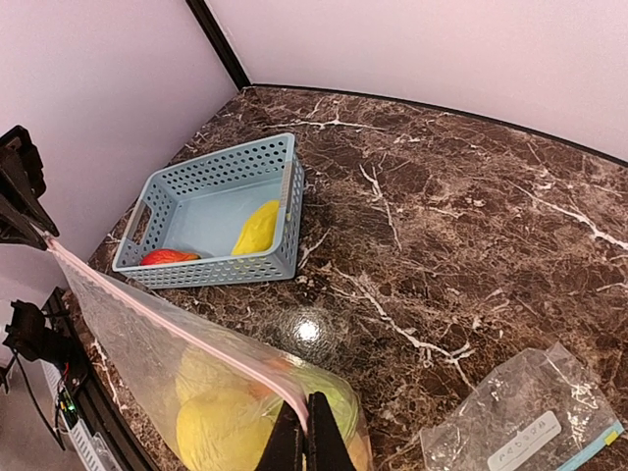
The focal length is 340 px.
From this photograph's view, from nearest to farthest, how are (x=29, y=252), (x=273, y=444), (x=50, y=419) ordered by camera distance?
(x=273, y=444), (x=50, y=419), (x=29, y=252)

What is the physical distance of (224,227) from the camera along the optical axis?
1.778 ft

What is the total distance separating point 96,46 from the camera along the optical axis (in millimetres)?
546

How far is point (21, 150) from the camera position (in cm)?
21.3

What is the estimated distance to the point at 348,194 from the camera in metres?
0.489

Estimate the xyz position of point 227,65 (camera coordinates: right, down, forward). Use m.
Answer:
(-0.205, -0.453, 0.798)

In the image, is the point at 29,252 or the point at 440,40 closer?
the point at 440,40

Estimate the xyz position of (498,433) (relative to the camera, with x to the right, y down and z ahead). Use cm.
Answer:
(19.2, 19.4, 25.5)

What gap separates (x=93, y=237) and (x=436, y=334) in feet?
2.432

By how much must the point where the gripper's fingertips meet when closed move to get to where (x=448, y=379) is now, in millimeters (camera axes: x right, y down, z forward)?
(149, 96, 213)

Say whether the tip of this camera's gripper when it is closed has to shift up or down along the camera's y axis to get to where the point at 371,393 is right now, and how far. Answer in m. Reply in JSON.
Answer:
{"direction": "down", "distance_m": 0.116}

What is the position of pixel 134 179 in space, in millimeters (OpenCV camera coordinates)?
(-407, -137, 730)

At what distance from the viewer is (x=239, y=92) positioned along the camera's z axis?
2.660 feet

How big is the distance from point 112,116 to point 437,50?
66.8cm

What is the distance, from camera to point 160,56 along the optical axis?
66.7 cm

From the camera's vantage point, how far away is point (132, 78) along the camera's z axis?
638 millimetres

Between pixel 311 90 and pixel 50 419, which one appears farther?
pixel 311 90

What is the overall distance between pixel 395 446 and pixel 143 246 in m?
0.481

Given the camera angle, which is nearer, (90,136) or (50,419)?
(50,419)

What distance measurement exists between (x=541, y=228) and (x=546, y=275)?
66 mm

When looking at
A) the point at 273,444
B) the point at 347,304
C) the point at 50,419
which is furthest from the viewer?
the point at 50,419

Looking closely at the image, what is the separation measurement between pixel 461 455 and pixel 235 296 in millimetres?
347

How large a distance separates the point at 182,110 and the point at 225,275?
52.8 cm

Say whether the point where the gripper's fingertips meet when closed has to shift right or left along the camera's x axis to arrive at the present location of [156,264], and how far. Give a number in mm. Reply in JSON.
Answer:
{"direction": "left", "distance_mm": 206}

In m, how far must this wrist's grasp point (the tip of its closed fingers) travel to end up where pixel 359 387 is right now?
0.273

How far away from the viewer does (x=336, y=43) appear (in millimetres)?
579

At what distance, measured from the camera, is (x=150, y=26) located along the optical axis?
61.8 centimetres
